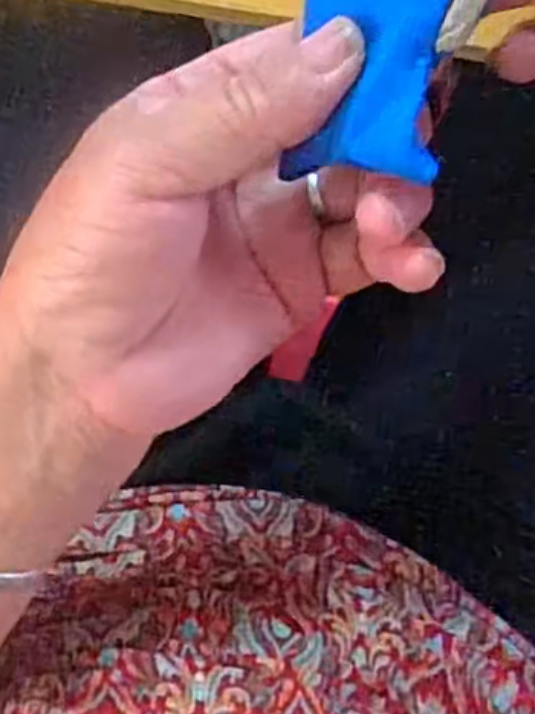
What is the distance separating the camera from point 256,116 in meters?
0.207

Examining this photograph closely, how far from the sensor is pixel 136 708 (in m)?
0.286

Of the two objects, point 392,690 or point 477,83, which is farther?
point 477,83

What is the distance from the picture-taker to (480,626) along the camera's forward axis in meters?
0.357

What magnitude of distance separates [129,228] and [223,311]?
45 mm

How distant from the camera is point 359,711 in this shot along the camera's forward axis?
29.1cm

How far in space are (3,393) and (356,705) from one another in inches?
5.92

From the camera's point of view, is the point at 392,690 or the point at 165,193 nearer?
the point at 165,193

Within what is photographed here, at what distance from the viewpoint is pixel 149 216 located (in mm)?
212

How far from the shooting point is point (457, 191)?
43.3 cm

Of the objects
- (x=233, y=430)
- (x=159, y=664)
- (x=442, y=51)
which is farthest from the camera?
(x=233, y=430)

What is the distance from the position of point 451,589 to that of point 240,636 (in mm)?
94

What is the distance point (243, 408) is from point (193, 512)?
11.0 centimetres

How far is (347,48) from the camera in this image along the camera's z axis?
0.680ft

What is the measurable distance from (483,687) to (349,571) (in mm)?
61

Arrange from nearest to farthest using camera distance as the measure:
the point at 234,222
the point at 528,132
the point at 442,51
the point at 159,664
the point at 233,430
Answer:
1. the point at 442,51
2. the point at 234,222
3. the point at 159,664
4. the point at 528,132
5. the point at 233,430

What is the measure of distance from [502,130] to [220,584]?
0.239 metres

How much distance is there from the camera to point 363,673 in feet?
1.013

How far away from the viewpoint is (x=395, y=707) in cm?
30.0

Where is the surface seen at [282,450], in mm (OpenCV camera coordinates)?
(7, 46, 458)

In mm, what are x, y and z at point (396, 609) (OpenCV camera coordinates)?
(46, 91, 339)

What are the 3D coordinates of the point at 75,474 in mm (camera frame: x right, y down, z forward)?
(-52, 32, 245)

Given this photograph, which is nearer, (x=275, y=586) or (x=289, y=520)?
(x=275, y=586)
